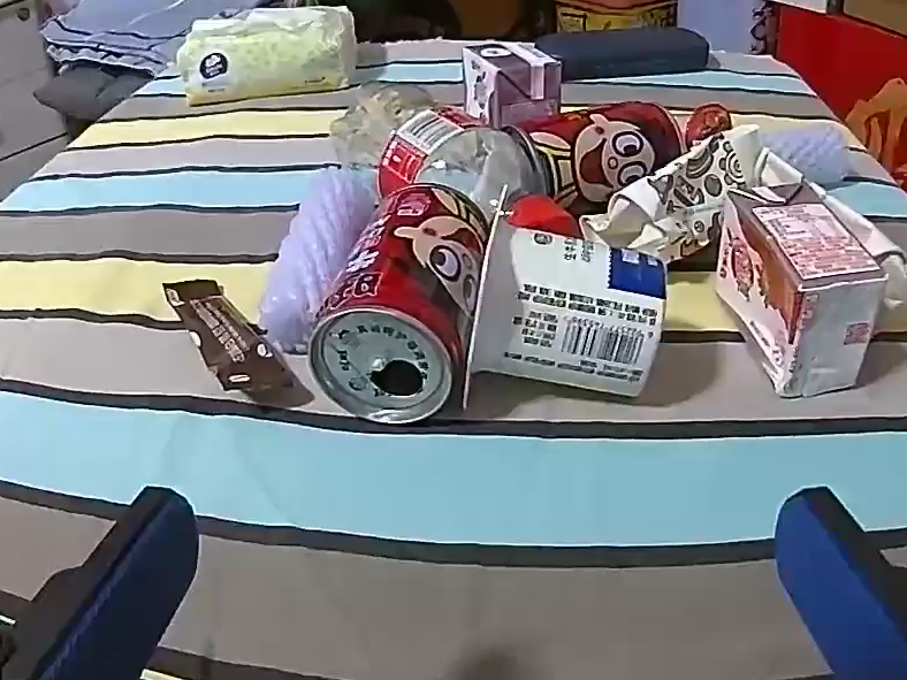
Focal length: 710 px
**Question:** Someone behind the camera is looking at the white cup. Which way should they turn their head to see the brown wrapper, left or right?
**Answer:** left

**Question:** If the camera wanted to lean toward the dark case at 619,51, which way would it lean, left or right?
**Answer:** right

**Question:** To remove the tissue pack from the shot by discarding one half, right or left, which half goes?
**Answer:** left

